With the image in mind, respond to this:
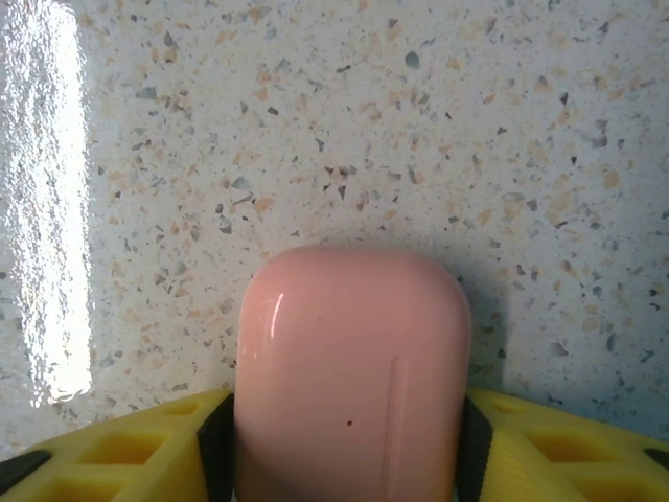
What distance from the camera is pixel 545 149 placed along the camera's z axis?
8.8 centimetres

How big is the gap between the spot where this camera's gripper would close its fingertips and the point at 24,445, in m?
0.075

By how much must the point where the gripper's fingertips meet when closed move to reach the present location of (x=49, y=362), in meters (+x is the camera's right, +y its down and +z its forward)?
(-0.067, -0.010, 0.000)

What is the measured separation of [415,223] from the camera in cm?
8.9

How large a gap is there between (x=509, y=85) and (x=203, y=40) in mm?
66

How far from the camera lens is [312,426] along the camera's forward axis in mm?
73

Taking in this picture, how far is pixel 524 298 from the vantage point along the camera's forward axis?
0.298ft

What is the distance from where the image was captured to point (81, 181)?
0.089m

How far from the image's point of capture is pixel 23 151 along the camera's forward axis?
89 millimetres

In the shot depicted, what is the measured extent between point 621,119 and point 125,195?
10.9cm

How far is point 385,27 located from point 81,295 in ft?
0.292

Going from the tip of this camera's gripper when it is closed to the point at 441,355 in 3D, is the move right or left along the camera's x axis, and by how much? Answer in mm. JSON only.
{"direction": "right", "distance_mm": 17}

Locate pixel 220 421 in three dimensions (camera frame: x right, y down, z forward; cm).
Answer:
(-2.2, 3.2, 7.9)

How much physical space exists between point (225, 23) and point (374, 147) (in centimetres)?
4.1

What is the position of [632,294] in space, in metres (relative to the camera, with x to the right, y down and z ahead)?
(0.066, 0.009, 0.090)

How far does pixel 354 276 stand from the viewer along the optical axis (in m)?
0.074

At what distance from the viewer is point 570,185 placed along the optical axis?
0.290ft

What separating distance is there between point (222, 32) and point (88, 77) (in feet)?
0.100

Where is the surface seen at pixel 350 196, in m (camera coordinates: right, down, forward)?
(0.003, -0.013, 0.089)

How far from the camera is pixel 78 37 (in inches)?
3.41
